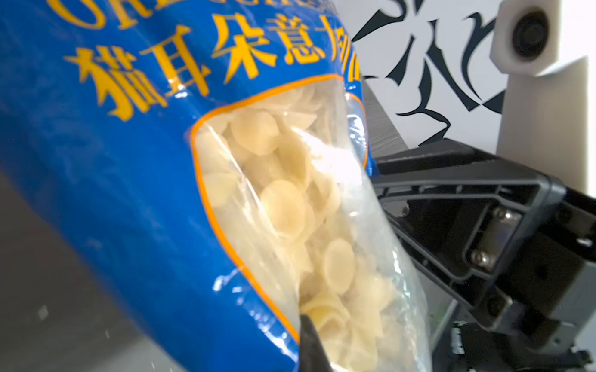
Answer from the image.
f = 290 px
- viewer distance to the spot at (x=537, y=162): 15 centimeters
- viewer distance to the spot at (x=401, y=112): 76 centimeters
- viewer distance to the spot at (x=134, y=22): 7 centimeters
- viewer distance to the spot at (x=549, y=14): 12 centimeters
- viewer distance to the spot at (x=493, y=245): 14 centimeters
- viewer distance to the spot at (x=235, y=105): 8 centimeters
